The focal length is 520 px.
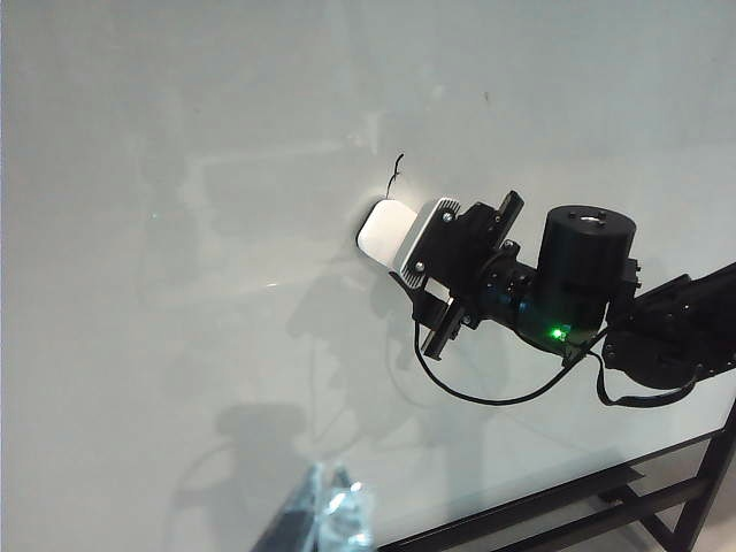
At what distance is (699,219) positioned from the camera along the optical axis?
69.9 centimetres

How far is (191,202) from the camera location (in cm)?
45.9

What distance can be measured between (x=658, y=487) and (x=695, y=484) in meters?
0.061

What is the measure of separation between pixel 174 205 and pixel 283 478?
358mm

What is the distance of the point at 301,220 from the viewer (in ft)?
1.642

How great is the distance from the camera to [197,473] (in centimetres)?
58.5

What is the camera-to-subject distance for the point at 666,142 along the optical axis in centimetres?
62.1

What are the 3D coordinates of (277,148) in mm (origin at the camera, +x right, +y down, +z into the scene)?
(-89, -114, 465)

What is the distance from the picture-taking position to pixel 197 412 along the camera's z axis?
55.2 cm

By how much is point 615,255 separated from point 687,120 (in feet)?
1.165

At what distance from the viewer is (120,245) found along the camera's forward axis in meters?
0.454

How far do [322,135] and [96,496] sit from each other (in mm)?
444

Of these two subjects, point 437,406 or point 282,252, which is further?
point 437,406

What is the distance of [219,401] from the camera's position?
55.5cm

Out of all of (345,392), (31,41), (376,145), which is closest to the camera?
(31,41)

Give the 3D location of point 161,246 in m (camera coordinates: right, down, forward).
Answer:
(-0.192, -0.027, 0.466)

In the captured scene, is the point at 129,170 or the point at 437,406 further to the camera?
the point at 437,406

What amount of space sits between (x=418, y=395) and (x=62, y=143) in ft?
1.488

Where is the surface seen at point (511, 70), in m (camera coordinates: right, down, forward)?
(0.130, -0.201, 0.510)

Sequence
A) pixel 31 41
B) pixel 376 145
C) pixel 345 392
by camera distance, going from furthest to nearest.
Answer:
pixel 345 392 > pixel 376 145 > pixel 31 41

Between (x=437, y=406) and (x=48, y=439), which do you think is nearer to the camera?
(x=48, y=439)

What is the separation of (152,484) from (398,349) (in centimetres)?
30.6

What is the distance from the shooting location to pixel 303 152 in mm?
474
